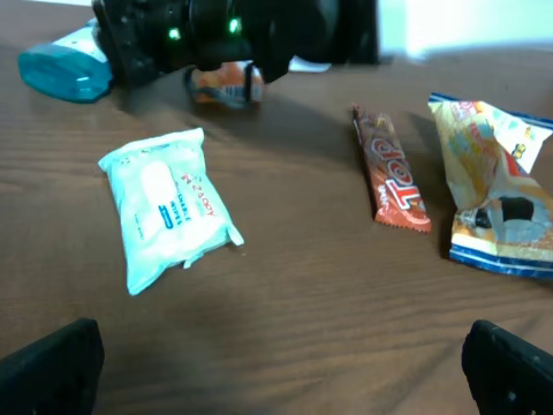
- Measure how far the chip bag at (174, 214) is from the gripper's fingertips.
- 0.170 m, roughly.
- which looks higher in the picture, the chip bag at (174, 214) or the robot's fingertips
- In the picture, the chip bag at (174, 214) appears higher than the robot's fingertips.
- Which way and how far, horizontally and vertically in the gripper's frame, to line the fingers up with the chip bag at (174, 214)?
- Move 0.069 m to the left and 0.041 m down.
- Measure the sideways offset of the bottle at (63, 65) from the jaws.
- Just about 0.198 m to the left.
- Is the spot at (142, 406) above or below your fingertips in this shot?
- The spot at (142, 406) appears below the fingertips in the shot.
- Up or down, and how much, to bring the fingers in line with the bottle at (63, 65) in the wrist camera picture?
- It's 0.040 m up.
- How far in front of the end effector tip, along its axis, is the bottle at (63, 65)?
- It's 0.291 m.
